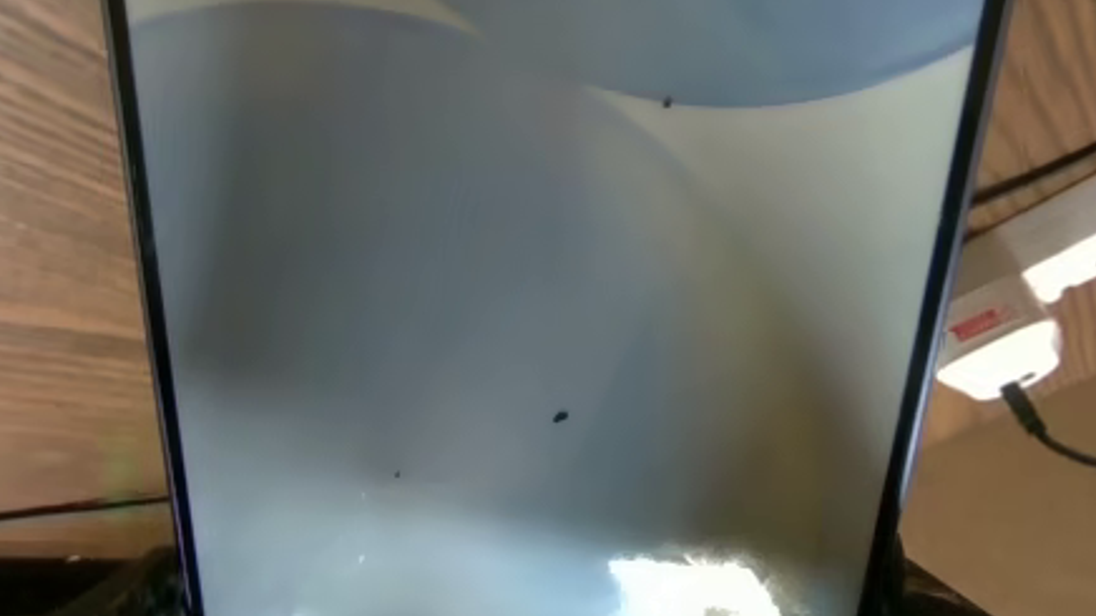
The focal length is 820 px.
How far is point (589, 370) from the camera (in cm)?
7.9
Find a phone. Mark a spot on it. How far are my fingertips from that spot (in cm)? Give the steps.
Where the fingertips would meet: at (534, 592), depth: about 9.5 cm
Phone: at (554, 96), depth: about 7.0 cm
Forward = object depth - fingertip depth = 7.0 - 9.5 = -2.5 cm
Right of the fingertips: about 0.2 cm
Down from the fingertips: about -5.1 cm
Distance = sqrt(forward^2 + right^2 + down^2) = sqrt((-2.5)^2 + 0.2^2 + (-5.1)^2) = 5.7 cm
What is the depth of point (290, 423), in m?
0.082
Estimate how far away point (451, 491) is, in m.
0.084
